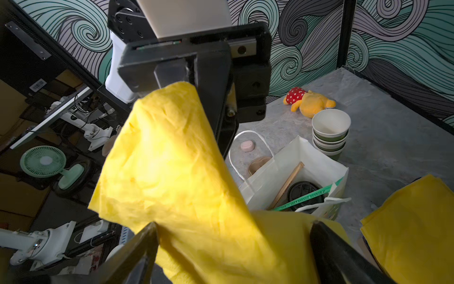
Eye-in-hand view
Operator: Is the white paper bag near [306, 157] horizontally offset to the right of the gripper?
(a) Yes
(b) No
Robot: a
Operator: If we drive the gripper forward 0.5m, do the fingertips stop short of the point where they'd be even with the white paper bag near [306, 157]?
(a) No
(b) Yes
Robot: a
